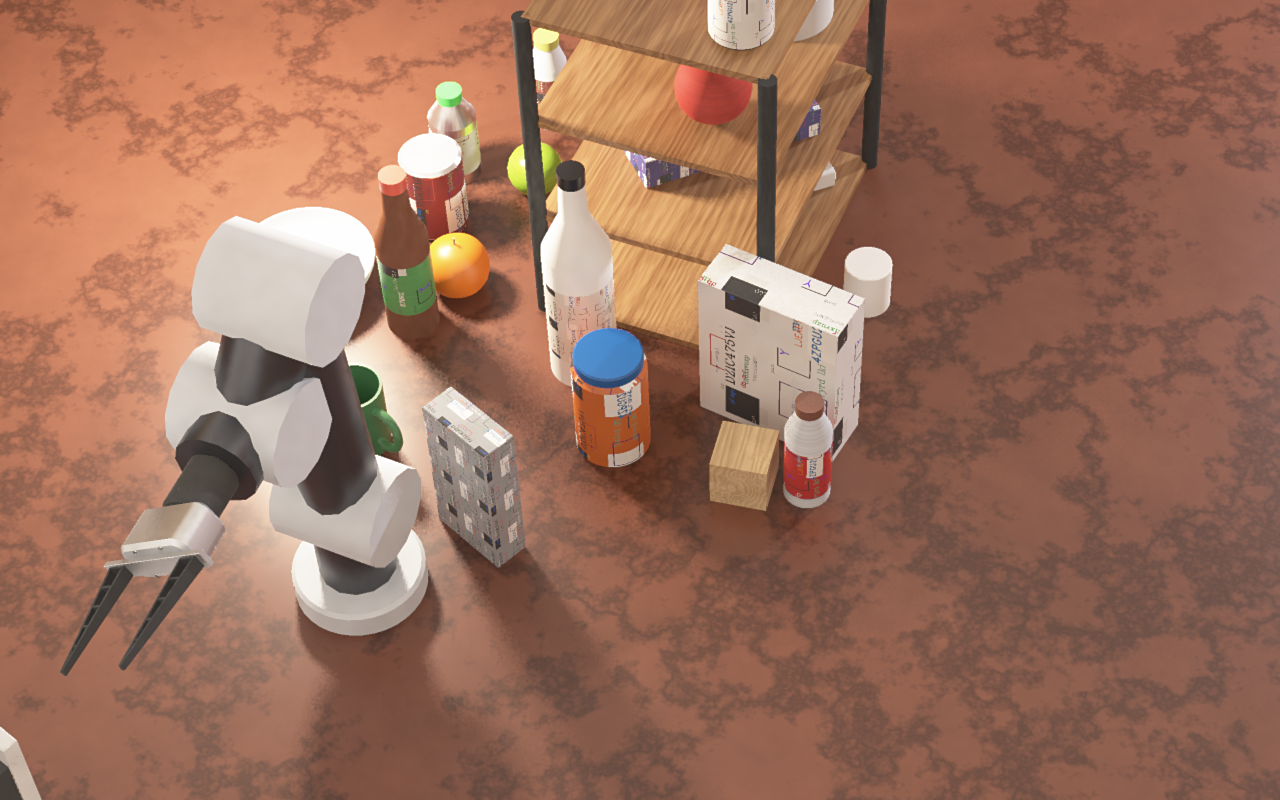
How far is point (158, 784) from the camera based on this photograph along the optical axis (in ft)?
7.871

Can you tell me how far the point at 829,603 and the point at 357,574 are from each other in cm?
48.6

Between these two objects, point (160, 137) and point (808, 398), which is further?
point (160, 137)

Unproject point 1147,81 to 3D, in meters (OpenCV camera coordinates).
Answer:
(0.628, -0.394, 3.014)

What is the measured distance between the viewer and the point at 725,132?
8.388 feet

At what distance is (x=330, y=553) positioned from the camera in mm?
2451

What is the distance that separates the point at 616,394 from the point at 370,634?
0.356 m

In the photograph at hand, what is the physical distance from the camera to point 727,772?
2387 millimetres

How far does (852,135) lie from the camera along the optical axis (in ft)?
9.738

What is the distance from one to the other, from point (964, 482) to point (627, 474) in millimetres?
363

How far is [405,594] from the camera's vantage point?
8.193 feet

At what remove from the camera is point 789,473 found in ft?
8.423

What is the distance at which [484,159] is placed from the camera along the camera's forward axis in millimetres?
2961

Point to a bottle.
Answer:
(807, 452)

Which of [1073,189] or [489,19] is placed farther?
[489,19]

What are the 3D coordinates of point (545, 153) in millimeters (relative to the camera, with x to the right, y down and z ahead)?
(-112, -292, 2881)

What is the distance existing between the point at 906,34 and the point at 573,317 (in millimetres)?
719

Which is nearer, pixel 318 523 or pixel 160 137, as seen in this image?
pixel 318 523
